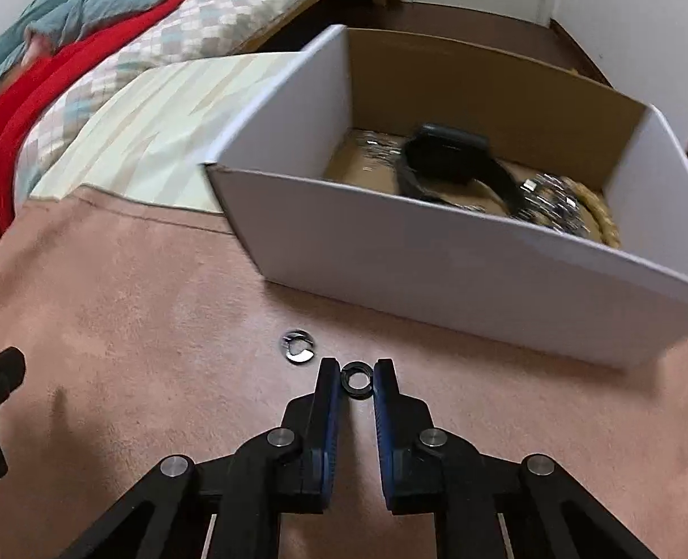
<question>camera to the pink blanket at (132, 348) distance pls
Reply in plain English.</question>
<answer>Seen from the camera, the pink blanket at (132, 348) lies at a depth of 142mm.</answer>
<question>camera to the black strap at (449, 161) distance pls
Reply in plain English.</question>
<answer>Seen from the camera, the black strap at (449, 161) lies at a depth of 162mm.</answer>
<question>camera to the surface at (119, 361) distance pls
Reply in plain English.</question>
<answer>Seen from the camera, the surface at (119, 361) lies at a depth of 139mm.</answer>
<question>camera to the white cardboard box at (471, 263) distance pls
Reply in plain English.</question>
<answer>Seen from the camera, the white cardboard box at (471, 263) lies at a depth of 94mm.</answer>
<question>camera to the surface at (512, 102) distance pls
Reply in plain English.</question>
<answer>Seen from the camera, the surface at (512, 102) lies at a depth of 152mm.</answer>
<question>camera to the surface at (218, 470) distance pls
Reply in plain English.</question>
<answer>Seen from the camera, the surface at (218, 470) lies at a depth of 68mm.</answer>
